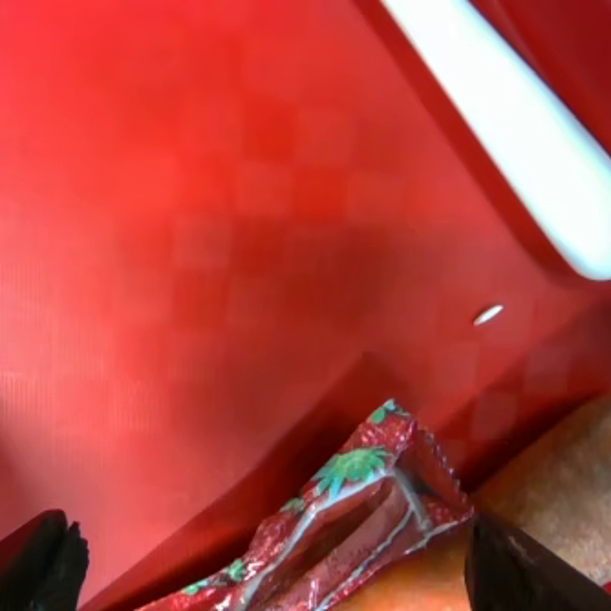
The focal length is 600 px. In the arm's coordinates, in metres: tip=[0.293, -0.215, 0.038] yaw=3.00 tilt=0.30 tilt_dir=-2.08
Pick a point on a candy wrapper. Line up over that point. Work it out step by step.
Candy wrapper: pixel (381, 502)
Where the gripper would land: (249, 439)
Gap right in the image ~ 0.029 m
Gap up in the image ~ -0.011 m
Image right, in the arm's axes = (cos(yaw), sin(yaw)) = (cos(3.00), sin(3.00)) = (-0.990, 0.141)
Image up, in the arm's axes = (-sin(yaw), cos(yaw)) = (-0.141, -0.990)
Move = gap right * image right + gap up * image up = 0.029 * (-0.990, 0.141) + (-0.011) * (-0.141, -0.990) = (-0.027, 0.015) m
Goal = tip + move = (0.293, -0.215) + (-0.027, 0.015) = (0.266, -0.200) m
Distance to move = sqrt((-0.027)**2 + 0.015**2) = 0.031 m
Lined up to begin with (within 0.02 m)? 0.031 >= 0.02, so no
